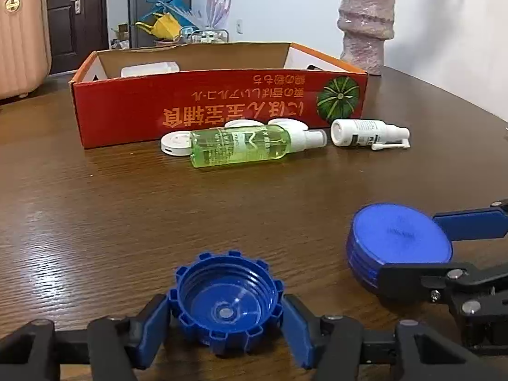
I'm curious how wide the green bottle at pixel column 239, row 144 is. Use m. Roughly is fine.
approx. 0.03 m
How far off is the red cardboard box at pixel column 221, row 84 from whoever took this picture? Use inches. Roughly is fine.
approx. 13 in
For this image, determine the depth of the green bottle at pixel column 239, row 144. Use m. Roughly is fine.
approx. 0.29 m
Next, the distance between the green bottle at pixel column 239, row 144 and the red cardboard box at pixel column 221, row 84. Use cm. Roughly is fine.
approx. 8 cm
